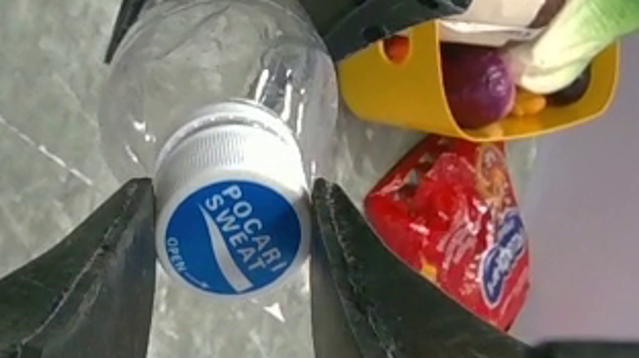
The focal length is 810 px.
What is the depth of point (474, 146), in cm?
75.8
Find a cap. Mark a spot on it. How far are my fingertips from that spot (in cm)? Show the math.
Where the fingertips would meet: at (230, 199), depth ≈ 14.9 cm
Cap: at (228, 181), depth ≈ 13.8 cm
Forward = object depth - fingertip depth = 13.8 - 14.9 = -1.1 cm
Right of the fingertips ≈ 0.0 cm
Down from the fingertips ≈ -0.5 cm
Total distance = √(forward² + right² + down²) = √((-1.1)² + 0.0² + (-0.5)²) = 1.2 cm
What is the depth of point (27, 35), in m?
0.485
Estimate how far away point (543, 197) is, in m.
0.908
